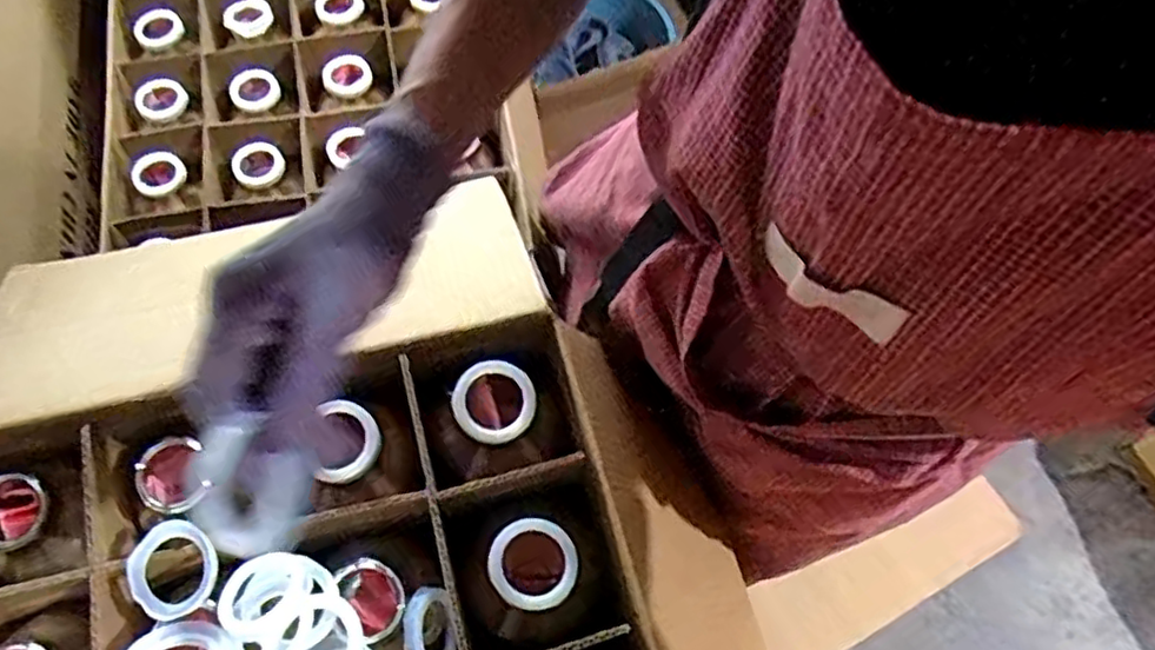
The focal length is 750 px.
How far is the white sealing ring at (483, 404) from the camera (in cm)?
52.2
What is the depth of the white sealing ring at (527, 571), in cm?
48.5
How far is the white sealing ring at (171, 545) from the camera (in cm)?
48.3
